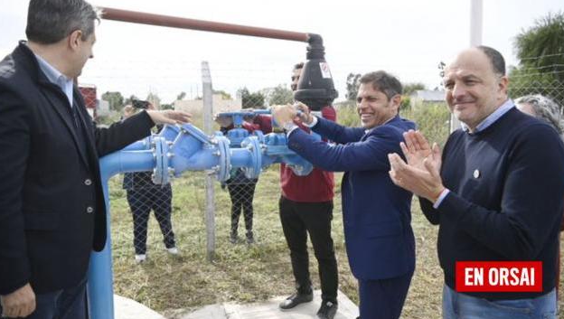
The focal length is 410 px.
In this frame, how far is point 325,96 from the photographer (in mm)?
2184

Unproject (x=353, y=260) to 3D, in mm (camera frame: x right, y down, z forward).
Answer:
(363, 512, 2077)

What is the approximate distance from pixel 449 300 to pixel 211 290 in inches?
101

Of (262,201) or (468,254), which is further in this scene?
(262,201)

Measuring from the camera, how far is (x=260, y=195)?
26.5 feet

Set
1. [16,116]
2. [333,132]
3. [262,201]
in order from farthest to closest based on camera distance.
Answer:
[262,201] → [333,132] → [16,116]

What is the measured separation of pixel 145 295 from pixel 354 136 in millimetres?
2531

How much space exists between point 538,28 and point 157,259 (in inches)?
1178

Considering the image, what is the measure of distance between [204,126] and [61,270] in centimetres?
289

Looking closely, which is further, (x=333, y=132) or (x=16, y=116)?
(x=333, y=132)

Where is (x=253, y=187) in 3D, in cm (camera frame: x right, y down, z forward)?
(-36, 35, 515)

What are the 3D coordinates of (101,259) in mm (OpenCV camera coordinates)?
(-759, 422, 1735)

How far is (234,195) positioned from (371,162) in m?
3.43

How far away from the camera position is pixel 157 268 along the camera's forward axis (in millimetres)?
4416

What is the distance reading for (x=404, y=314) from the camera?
332cm

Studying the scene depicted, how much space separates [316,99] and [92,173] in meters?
1.17

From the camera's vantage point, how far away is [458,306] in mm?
1671

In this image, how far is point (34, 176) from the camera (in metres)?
1.37

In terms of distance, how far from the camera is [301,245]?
3.29m

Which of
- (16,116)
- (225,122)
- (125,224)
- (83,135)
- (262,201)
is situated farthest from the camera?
(262,201)

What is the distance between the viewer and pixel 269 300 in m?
3.57

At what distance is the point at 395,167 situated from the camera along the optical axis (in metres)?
1.54

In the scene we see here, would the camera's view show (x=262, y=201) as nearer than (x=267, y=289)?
No
